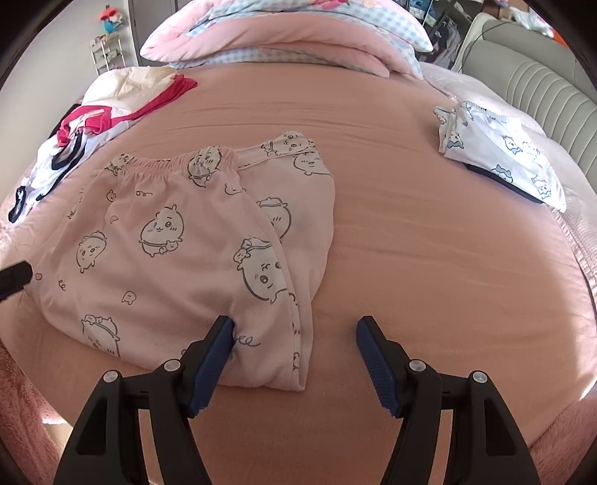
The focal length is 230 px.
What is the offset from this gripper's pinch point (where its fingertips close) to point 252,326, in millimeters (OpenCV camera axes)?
(-25, 1, -9)

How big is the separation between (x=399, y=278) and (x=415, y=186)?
110 millimetres

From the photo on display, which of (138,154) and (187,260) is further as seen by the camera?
(138,154)

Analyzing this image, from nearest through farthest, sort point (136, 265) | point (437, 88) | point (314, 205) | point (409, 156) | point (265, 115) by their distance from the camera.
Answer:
1. point (136, 265)
2. point (314, 205)
3. point (409, 156)
4. point (265, 115)
5. point (437, 88)

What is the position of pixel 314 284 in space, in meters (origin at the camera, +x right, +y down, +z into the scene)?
(0.011, 0.016, 0.137)

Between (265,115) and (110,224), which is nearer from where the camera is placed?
(110,224)

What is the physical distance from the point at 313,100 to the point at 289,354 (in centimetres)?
36.2

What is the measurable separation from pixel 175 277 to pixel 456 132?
0.352 m

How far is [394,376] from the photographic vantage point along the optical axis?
0.067m

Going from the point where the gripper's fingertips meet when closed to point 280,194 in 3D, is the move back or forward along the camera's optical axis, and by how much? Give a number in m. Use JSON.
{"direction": "forward", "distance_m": 0.058}

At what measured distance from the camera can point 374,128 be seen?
0.262 metres

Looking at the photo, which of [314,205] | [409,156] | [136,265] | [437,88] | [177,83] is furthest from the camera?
[437,88]

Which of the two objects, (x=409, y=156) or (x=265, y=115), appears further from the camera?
(x=265, y=115)

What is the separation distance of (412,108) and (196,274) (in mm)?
455

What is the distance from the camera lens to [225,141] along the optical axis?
234 millimetres

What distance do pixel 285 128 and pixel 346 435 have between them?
11.72 inches

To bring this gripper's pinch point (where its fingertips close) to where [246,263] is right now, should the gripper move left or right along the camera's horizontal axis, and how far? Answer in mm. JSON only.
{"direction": "left", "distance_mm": 32}

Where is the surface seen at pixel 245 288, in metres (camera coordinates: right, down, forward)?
(-0.030, 0.018, 0.132)

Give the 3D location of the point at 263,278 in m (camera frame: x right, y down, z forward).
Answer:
(-0.020, 0.012, 0.136)

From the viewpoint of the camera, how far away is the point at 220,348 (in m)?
0.091

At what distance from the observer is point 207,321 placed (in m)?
0.127

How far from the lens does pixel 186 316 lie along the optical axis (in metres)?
0.128

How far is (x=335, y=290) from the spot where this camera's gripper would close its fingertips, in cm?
3.0

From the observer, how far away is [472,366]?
0.107m

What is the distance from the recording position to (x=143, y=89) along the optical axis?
0.294 metres

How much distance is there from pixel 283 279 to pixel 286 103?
0.299 m

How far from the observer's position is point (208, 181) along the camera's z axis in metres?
0.178
